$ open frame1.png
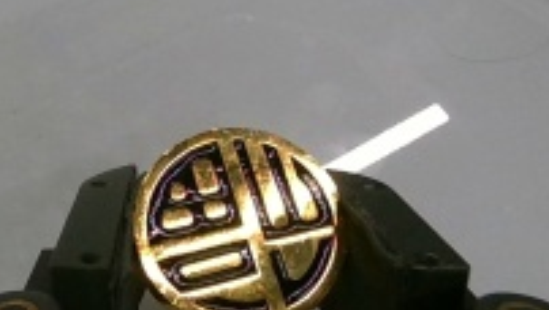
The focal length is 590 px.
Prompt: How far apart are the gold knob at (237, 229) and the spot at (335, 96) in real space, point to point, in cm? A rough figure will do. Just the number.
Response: 7

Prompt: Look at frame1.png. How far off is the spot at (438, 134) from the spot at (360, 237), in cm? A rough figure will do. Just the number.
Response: 7

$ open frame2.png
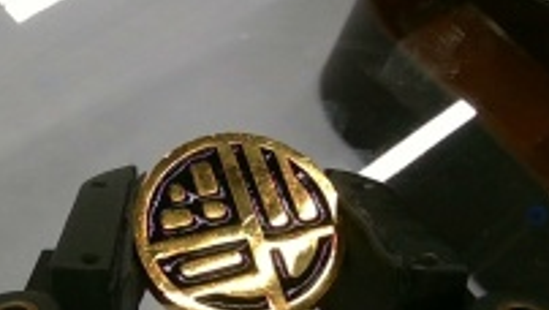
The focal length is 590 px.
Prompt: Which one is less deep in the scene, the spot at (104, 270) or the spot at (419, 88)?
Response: spot at (104, 270)

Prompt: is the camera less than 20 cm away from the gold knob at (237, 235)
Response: Yes.

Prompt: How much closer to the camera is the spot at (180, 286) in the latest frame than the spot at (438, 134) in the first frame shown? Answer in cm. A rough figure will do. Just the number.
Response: 7

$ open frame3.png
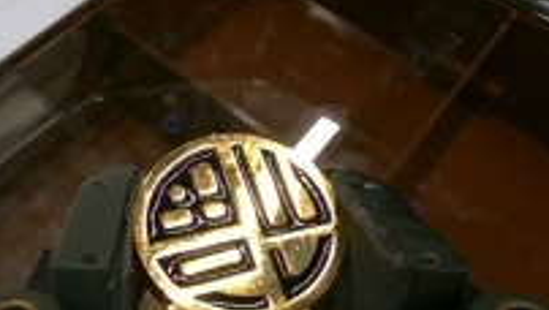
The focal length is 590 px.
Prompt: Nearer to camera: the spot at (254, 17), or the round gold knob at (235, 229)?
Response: round gold knob at (235, 229)

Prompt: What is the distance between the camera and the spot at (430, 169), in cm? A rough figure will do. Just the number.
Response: 28

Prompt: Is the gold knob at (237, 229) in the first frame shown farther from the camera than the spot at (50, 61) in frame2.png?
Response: No.

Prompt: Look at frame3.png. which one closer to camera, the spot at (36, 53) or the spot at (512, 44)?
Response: spot at (36, 53)

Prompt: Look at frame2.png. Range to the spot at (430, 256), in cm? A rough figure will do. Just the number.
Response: 8

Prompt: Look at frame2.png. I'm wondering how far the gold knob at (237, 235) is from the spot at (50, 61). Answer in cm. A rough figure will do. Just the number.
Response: 22

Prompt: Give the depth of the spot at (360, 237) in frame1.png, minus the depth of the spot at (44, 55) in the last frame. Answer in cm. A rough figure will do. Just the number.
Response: -13

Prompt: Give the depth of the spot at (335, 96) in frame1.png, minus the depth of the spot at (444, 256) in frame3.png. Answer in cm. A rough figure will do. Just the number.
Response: 7

